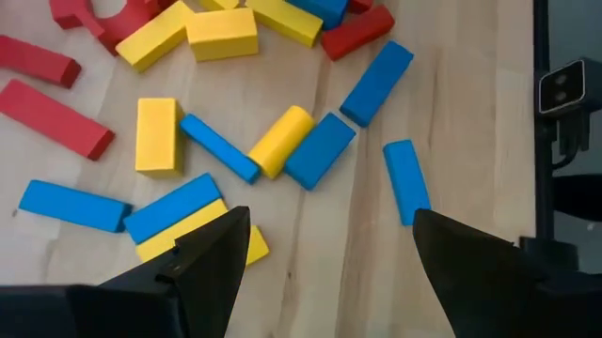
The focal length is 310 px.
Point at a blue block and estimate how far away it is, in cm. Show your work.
Location: (405, 180)
Edges: (392, 186), (423, 178)
Apparent span = √((423 - 392)² + (186 - 178)²) = 32 px
True span ≈ 2.9 cm
Distance from the camera = focal length × true span / apparent span = 310 × 2.9 / 32 = 28.1 cm
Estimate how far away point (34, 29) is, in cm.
27.7
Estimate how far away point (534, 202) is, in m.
0.30
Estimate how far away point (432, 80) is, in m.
0.32
